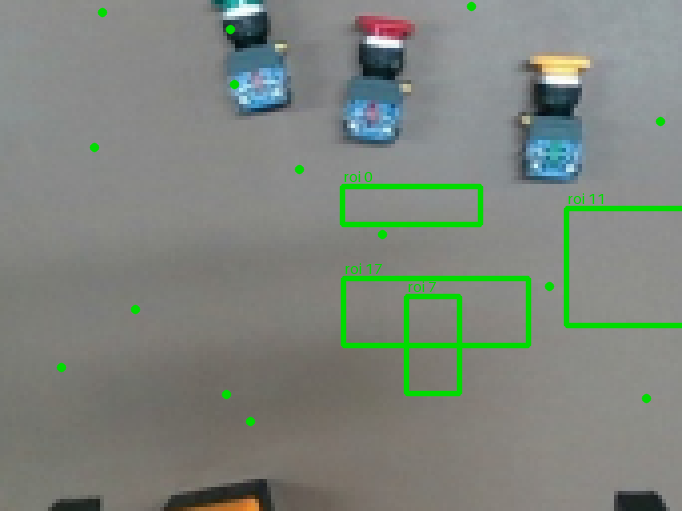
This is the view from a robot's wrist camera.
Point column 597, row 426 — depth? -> 0.587 m from the camera.
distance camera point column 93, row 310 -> 0.622 m or so.
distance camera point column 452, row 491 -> It's 0.609 m away.
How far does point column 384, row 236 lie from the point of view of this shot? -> 0.586 m from the camera.
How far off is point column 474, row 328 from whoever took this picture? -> It's roughly 0.588 m from the lens.
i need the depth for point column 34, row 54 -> It's 0.597 m away.
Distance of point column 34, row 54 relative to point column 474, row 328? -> Just about 0.350 m.
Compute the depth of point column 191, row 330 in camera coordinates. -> Maybe 0.615 m.
